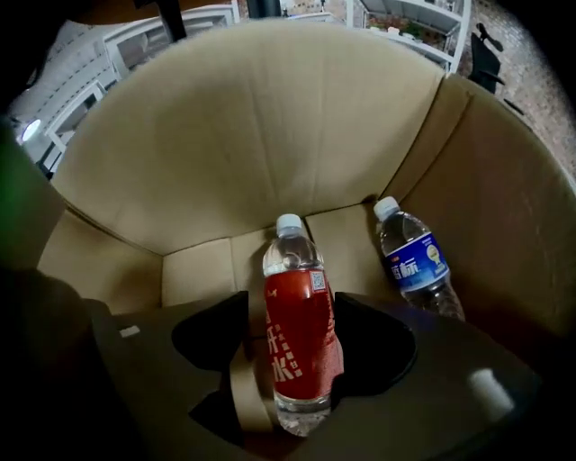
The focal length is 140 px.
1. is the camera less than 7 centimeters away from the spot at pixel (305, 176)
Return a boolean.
false
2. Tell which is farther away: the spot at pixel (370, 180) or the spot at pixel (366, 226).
spot at pixel (366, 226)
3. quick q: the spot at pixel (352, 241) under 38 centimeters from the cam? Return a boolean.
true
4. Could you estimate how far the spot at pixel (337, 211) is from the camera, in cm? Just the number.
21
